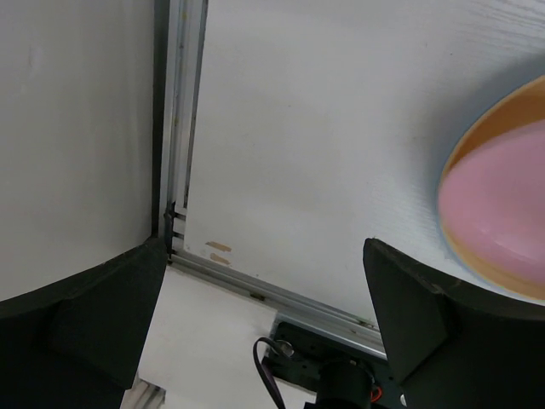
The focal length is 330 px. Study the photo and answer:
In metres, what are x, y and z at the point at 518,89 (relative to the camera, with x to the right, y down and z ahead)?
(0.173, -0.085, 0.235)

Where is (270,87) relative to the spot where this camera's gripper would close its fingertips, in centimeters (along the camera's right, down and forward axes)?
(0.2, -12.3, 14.2)

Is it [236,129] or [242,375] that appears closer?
[236,129]

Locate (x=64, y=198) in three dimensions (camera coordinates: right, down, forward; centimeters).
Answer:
(-19.7, -1.0, 31.0)

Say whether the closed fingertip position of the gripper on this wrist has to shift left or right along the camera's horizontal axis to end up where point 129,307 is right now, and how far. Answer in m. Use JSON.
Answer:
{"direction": "left", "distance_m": 0.044}

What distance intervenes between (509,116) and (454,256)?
0.438 feet

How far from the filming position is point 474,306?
7.1 cm

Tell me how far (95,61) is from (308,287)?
0.309 m

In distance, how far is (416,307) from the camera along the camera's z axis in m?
0.094

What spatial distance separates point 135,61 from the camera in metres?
0.336

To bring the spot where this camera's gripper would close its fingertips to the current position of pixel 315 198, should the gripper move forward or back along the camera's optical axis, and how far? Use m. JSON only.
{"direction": "forward", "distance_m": 0.179}

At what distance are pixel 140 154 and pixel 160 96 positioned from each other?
73 millimetres

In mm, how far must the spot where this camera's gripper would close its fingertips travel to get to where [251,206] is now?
206

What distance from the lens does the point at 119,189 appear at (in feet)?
1.257

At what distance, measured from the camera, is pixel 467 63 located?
0.243m

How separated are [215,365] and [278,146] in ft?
1.153

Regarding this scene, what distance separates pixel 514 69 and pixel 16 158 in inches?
14.76

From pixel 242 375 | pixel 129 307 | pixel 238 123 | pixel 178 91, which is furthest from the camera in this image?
pixel 242 375

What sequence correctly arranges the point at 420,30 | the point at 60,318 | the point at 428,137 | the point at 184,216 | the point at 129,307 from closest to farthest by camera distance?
the point at 60,318 → the point at 129,307 → the point at 420,30 → the point at 428,137 → the point at 184,216

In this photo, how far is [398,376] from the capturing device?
0.109 m

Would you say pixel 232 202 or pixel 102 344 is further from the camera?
pixel 232 202

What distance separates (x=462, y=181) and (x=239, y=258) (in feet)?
0.798

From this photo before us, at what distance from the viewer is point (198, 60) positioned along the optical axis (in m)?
0.300

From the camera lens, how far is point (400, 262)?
0.357ft

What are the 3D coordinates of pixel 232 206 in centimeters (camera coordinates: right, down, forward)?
(-4.5, -0.3, 36.1)

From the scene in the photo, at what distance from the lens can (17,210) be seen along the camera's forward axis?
266 millimetres
